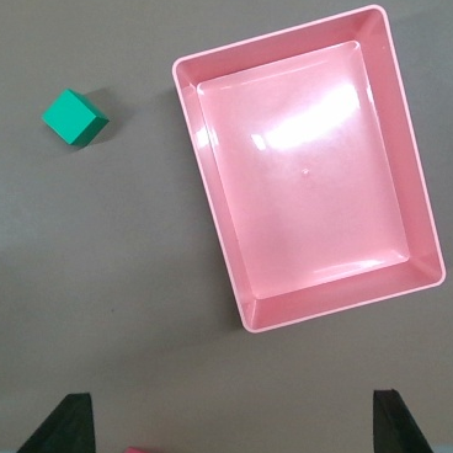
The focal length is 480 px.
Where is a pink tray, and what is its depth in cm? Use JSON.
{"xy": [296, 111], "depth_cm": 62.0}
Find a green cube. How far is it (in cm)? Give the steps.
Position in the image: (72, 117)
Opposite edges: (59, 135), (89, 103)
Apparent span = √((89 − 59)² + (135 − 103)²) = 44 px
Real span ≈ 5.4 cm
Distance from the camera = focal length × real span / apparent span = 480 × 5.4 / 44 = 58.9 cm
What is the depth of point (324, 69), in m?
0.61
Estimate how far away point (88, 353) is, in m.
0.66
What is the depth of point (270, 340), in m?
0.66
